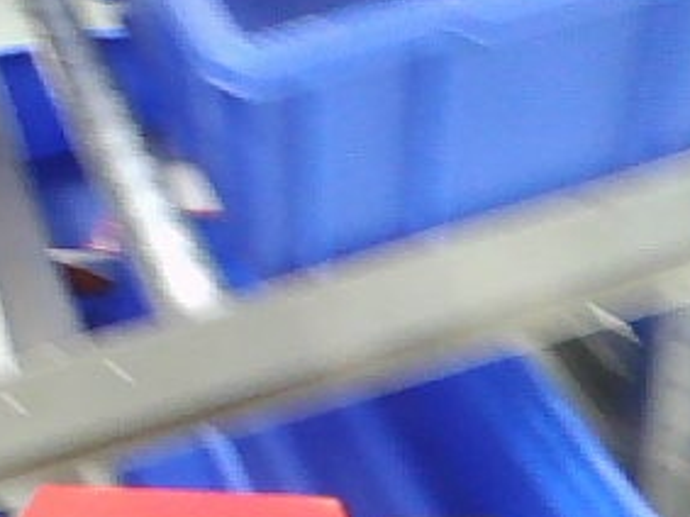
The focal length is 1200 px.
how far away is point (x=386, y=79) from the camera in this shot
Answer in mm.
594 mm
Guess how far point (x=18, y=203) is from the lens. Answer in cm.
74.3 cm
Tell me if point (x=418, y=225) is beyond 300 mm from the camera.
Yes
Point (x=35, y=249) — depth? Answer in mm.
712 mm
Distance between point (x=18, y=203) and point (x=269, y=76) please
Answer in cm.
24.7 cm
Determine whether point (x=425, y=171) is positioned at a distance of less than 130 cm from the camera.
Yes
